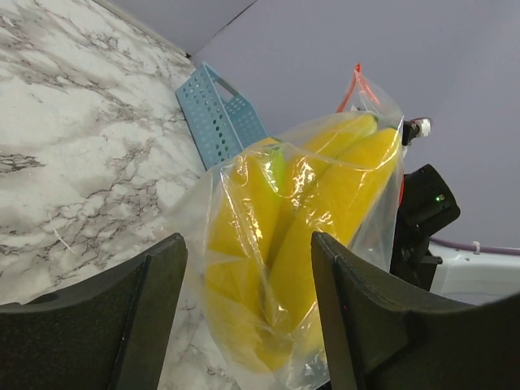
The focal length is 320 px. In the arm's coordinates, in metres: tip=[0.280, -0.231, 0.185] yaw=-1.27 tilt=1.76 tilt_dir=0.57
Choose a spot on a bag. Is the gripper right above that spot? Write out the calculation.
Bag: at (329, 176)
Spot straight below the gripper: (31, 367)
Offset right in the picture ≈ 0.021 m
Offset up in the picture ≈ 0.046 m
Picture right, in the arm's axes = (cos(yaw), sin(yaw)) = (cos(-1.27), sin(-1.27)) = (0.296, -0.955)
Picture up, in the arm's axes = (-sin(yaw), cos(yaw)) = (0.955, 0.296)
Move = offset right × picture right + offset up × picture up = 0.021 × (0.296, -0.955) + 0.046 × (0.955, 0.296) = (0.050, -0.006) m
New position = tip + move = (0.280, -0.231) + (0.050, -0.006) = (0.330, -0.237) m
Length of the move = √(0.050² + (-0.006)²) = 0.050 m
Lined up (within 0.02 m)? 0.050 ≥ 0.02, so no
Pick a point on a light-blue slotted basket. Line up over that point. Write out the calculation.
Light-blue slotted basket: at (224, 125)
Spot straight below the gripper: (31, 367)
Offset right in the picture ≈ 0.037 m
Offset up in the picture ≈ 0.426 m
Picture right, in the arm's axes = (cos(yaw), sin(yaw)) = (cos(-1.27), sin(-1.27)) = (0.296, -0.955)
Picture up, in the arm's axes = (-sin(yaw), cos(yaw)) = (0.955, 0.296)
Move = offset right × picture right + offset up × picture up = 0.037 × (0.296, -0.955) + 0.426 × (0.955, 0.296) = (0.418, 0.091) m
New position = tip + move = (0.280, -0.231) + (0.418, 0.091) = (0.698, -0.140) m
Length of the move = √(0.418² + 0.091²) = 0.428 m
Lined up already (within 0.02 m)? 0.428 ≥ 0.02, so no
